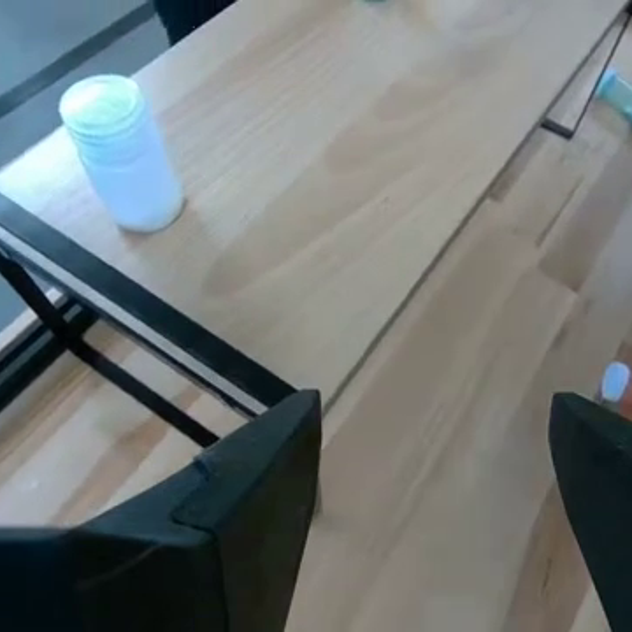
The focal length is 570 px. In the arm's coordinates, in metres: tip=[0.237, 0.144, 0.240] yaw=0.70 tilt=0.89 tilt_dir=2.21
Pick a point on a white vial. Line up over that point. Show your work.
White vial: pixel (104, 107)
Going straight down, the gripper lands at: (383, 580)
Offset right in the image ≈ -0.119 m
Offset up in the image ≈ 0.142 m
Image right, in the arm's axes = (cos(yaw), sin(yaw)) = (cos(0.70), sin(0.70)) = (0.765, 0.644)
Image up, in the arm's axes = (-sin(yaw), cos(yaw)) = (-0.644, 0.765)
Move = offset right × image right + offset up × image up = -0.119 × (0.765, 0.644) + 0.142 × (-0.644, 0.765) = (-0.182, 0.032) m
Goal = tip + move = (0.237, 0.144) + (-0.182, 0.032) = (0.055, 0.176) m
Distance to move = √((-0.182)² + 0.032²) = 0.185 m
Lined up before moving (within 0.02 m)? 0.185 ≥ 0.02, so no
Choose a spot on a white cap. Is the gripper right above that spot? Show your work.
White cap: pixel (615, 376)
Going straight down, the gripper lands at: (383, 580)
Offset right in the image ≈ 0.157 m
Offset up in the image ≈ 0.127 m
Image right, in the arm's axes = (cos(yaw), sin(yaw)) = (cos(0.70), sin(0.70)) = (0.765, 0.644)
Image up, in the arm's axes = (-sin(yaw), cos(yaw)) = (-0.644, 0.765)
Move = offset right × image right + offset up × image up = 0.157 × (0.765, 0.644) + 0.127 × (-0.644, 0.765) = (0.038, 0.198) m
Goal = tip + move = (0.237, 0.144) + (0.038, 0.198) = (0.275, 0.342) m
Distance to move = √(0.038² + 0.198²) = 0.202 m
Lined up (within 0.02 m)? 0.202 ≥ 0.02, so no
